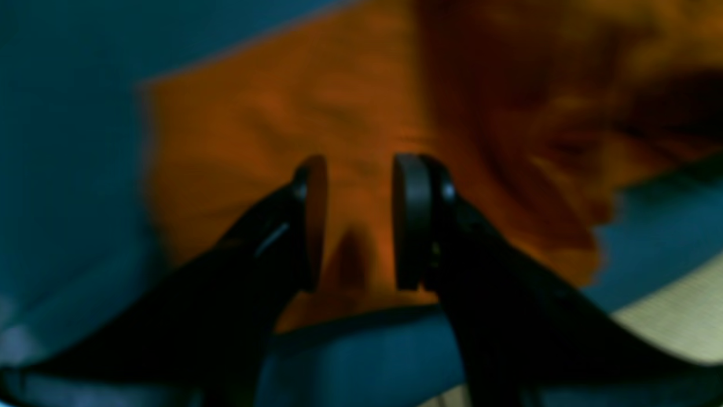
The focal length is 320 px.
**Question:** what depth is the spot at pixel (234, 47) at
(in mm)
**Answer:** About 200 millimeters.

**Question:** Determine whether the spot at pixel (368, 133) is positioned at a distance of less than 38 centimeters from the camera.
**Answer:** Yes.

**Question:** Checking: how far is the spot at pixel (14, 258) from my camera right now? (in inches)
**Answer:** About 9.5 inches.

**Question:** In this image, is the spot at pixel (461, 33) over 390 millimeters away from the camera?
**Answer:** No.

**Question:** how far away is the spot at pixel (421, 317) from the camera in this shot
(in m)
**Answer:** About 0.174 meters.

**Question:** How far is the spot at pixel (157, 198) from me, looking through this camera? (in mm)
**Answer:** About 212 millimeters.

